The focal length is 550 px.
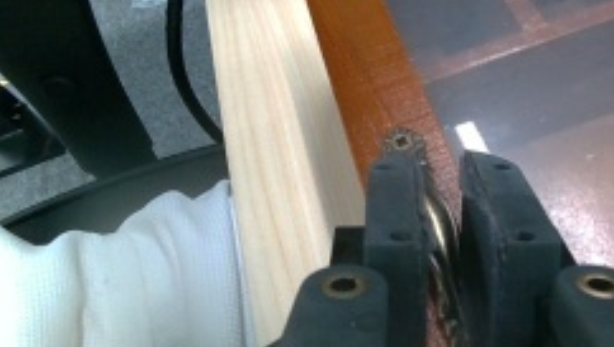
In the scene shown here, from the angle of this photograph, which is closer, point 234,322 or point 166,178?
point 234,322

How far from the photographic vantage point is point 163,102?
1363 mm

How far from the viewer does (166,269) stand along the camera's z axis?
31.9cm

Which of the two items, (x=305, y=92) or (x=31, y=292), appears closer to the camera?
(x=305, y=92)

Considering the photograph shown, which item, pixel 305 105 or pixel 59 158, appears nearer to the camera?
pixel 305 105

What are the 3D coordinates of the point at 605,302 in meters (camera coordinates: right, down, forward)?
(0.036, 0.016, 0.063)

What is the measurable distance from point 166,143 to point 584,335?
1.274 metres

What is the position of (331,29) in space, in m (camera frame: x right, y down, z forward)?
(0.008, -0.047, 0.178)

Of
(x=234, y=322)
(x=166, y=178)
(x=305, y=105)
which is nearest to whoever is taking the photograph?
(x=305, y=105)

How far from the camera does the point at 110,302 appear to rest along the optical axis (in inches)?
12.16

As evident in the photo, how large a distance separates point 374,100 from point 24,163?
1.362m

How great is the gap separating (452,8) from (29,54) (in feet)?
1.081

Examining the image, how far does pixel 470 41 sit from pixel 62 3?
0.313 m

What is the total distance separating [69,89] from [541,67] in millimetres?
370

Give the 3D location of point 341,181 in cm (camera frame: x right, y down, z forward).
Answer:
(1.4, 0.3, 22.1)

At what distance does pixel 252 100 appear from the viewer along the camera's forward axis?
0.866 feet

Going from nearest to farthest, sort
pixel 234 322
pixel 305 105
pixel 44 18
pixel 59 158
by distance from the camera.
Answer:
1. pixel 305 105
2. pixel 234 322
3. pixel 44 18
4. pixel 59 158

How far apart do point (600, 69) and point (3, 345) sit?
0.281m

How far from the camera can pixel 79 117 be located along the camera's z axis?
465 mm

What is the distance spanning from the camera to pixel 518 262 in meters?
0.074

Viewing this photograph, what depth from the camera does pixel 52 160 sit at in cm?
137.5

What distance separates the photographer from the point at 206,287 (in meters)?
0.303

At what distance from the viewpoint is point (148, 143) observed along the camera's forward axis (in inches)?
20.64
